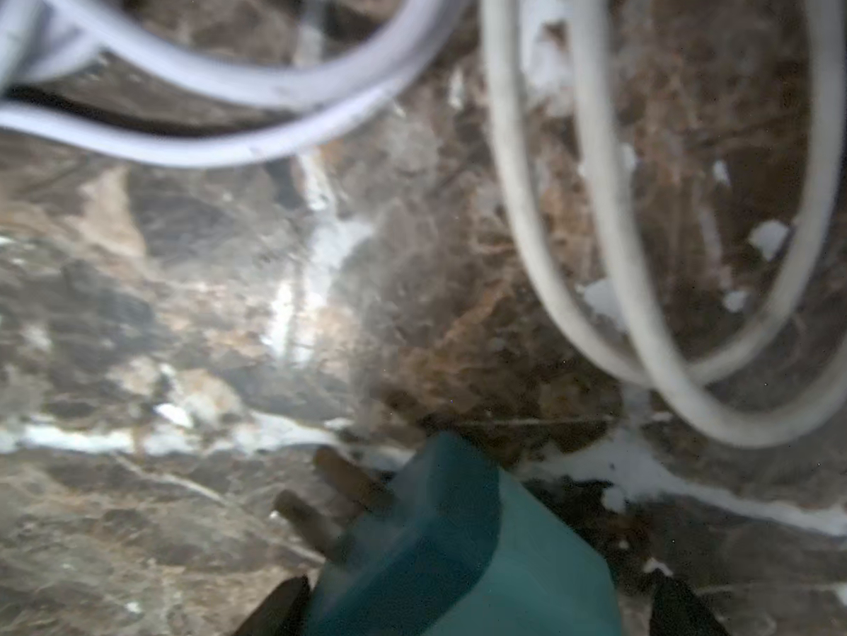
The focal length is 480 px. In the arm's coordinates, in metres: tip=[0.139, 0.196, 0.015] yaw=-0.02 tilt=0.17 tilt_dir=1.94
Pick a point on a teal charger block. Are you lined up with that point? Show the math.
Teal charger block: pixel (465, 632)
Where the gripper would land: (479, 602)
Offset right in the picture: about -0.001 m
Offset up in the picture: about 0.012 m (as if seen from straight overhead; perspective puts the point's pixel below the landing spot)
Picture right, in the arm's axes = (cos(yaw), sin(yaw)) = (cos(-0.02), sin(-0.02)) = (1.000, -0.020)
Picture up, in the arm's axes = (-sin(yaw), cos(yaw)) = (0.020, 1.000)
Move = offset right * picture right + offset up * picture up = -0.001 * (1.000, -0.020) + 0.012 * (0.020, 1.000) = (-0.001, 0.012) m
Target = tip + move = (0.139, 0.196) + (-0.001, 0.012) = (0.138, 0.208) m
Distance to move = sqrt((-0.001)^2 + 0.012^2) = 0.012 m
Lined up (within 0.02 m)? 0.012 < 0.02, so yes
